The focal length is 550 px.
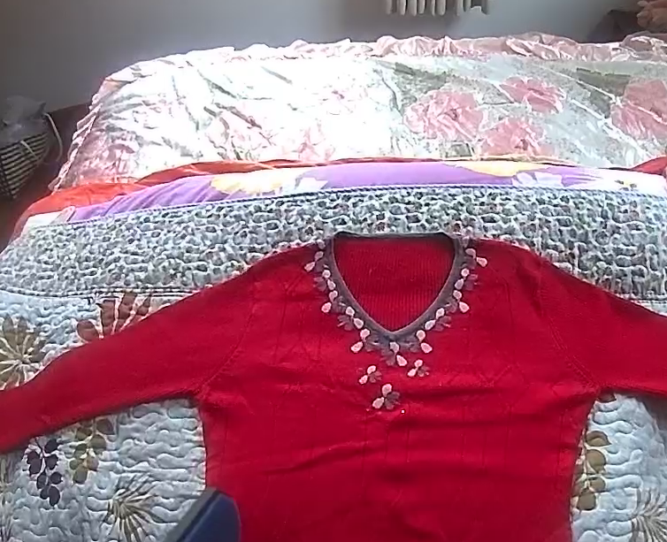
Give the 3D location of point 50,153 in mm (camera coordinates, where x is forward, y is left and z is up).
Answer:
(2440, 1449, 623)

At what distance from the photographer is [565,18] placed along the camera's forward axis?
192.3 cm

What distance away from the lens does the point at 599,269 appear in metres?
0.632

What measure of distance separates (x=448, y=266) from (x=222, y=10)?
1.904 meters

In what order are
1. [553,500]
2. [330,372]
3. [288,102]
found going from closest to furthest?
[553,500], [330,372], [288,102]

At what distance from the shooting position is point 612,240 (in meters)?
0.639

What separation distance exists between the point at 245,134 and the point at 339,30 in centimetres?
103.2

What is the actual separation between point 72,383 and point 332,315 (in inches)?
14.86

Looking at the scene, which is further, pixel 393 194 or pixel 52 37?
pixel 52 37

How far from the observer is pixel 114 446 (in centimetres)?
62.0

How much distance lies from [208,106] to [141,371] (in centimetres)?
102.2

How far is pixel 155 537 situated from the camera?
0.546 m

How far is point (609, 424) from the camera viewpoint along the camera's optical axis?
0.528m

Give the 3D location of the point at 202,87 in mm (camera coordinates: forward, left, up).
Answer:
(1536, 411, 547)

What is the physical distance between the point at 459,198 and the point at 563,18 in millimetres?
1703

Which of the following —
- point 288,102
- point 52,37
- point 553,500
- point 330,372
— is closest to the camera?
point 553,500

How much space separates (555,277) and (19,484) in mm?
757

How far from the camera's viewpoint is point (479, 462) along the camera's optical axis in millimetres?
525

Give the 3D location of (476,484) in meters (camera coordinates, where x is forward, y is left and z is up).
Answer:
(0.513, -0.142, -0.219)

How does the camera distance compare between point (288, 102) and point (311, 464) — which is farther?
point (288, 102)

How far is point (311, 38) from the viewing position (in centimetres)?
218.0

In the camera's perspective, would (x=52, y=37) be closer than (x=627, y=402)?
No

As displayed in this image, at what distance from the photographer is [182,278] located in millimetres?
757
